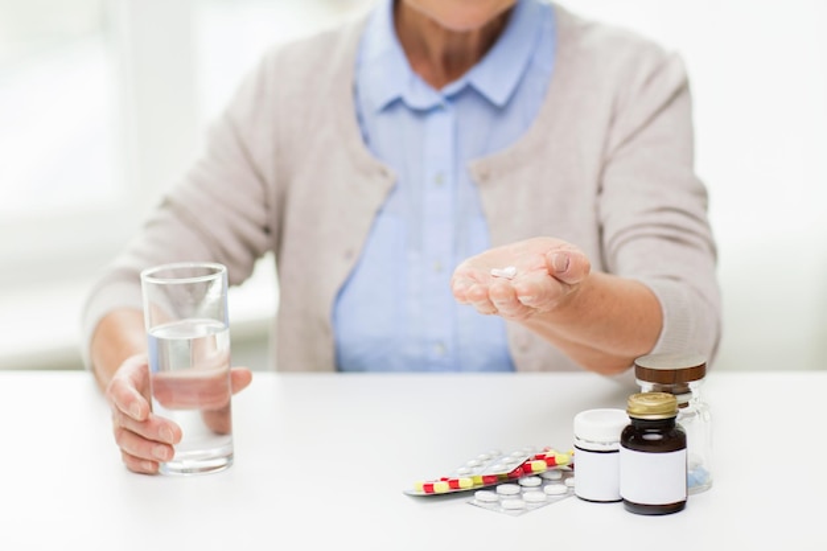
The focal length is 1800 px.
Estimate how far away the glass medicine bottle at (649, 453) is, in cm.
123.5
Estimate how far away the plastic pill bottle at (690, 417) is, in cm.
129.3
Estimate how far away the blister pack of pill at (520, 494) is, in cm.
128.8
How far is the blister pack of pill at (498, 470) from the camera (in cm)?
132.1
